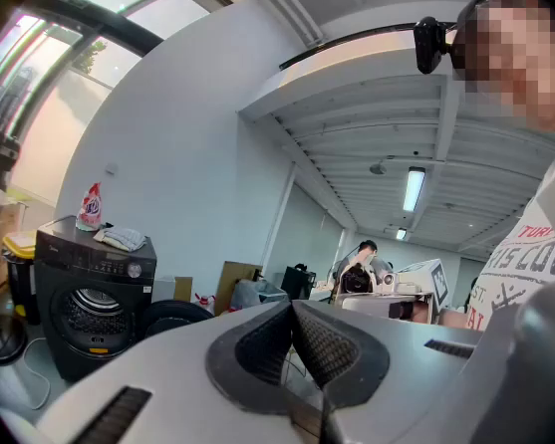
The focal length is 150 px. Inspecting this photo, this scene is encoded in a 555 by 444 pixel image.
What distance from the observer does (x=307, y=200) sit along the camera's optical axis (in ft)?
10.13

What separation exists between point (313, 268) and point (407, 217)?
270.3 centimetres

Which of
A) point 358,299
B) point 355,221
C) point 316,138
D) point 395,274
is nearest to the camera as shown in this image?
point 358,299

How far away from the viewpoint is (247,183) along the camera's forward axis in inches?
71.19

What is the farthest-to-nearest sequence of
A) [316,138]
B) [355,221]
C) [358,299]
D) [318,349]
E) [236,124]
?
[355,221] → [316,138] → [236,124] → [358,299] → [318,349]

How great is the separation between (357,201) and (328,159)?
162.1cm

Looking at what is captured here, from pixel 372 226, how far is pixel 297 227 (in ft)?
11.35

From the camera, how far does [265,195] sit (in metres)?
2.06

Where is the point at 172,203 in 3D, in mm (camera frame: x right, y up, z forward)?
(-946, 172, 1223)

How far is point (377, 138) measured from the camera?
4.804 ft

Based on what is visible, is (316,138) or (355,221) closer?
(316,138)

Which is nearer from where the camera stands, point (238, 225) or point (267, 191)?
point (238, 225)

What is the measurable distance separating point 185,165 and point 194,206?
39.5 cm

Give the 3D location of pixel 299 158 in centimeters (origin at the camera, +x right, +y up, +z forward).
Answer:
(34.7, 103.4, 233.5)

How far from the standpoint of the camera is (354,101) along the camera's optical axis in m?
1.16

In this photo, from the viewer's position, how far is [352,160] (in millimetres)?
2073

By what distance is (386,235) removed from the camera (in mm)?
4476

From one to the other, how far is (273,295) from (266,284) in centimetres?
44.2

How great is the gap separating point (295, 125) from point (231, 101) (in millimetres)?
874

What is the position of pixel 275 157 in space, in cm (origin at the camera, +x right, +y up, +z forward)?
(-3.5, 93.1, 209.2)

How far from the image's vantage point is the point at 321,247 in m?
3.84

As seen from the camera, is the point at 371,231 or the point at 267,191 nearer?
the point at 267,191

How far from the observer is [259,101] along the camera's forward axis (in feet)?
4.22
